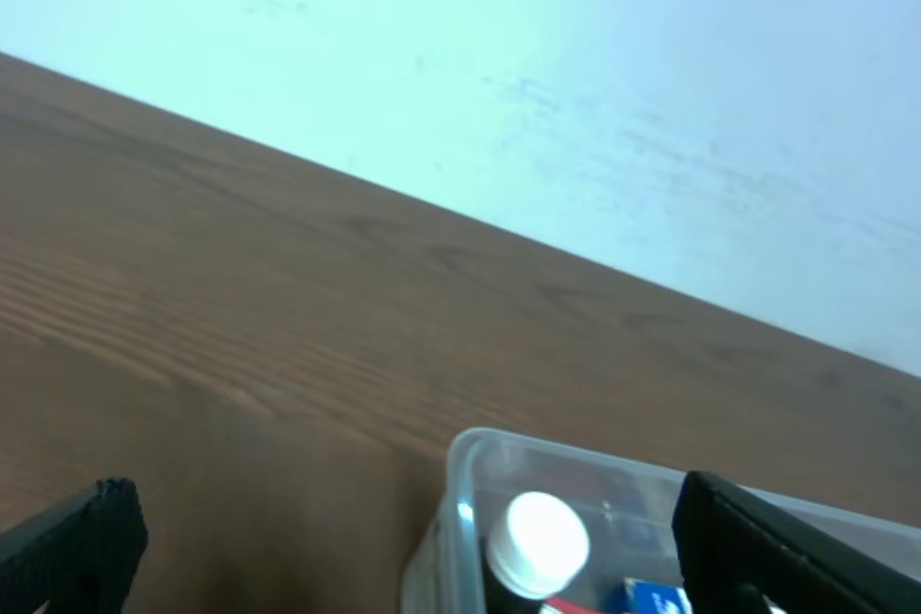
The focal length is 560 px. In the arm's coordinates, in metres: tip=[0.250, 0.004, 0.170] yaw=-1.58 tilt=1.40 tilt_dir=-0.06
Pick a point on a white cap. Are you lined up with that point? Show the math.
White cap: pixel (542, 538)
Going straight down, the gripper lands: below the image
Gap right in the image ~ 0.074 m
Gap up in the image ~ 0.046 m
Image right, in the arm's axes = (cos(yaw), sin(yaw)) = (cos(-1.58), sin(-1.58)) = (-0.009, -1.000)
Image up, in the arm's axes = (-sin(yaw), cos(yaw)) = (1.000, -0.009)
Move = gap right * image right + gap up * image up = 0.074 * (-0.009, -1.000) + 0.046 * (1.000, -0.009) = (0.045, -0.074) m
New position = tip + move = (0.250, 0.004) + (0.045, -0.074) = (0.295, -0.070) m
Distance to move = sqrt(0.045**2 + (-0.074)**2) = 0.087 m
Lined up (within 0.02 m)? 0.087 >= 0.02, so no
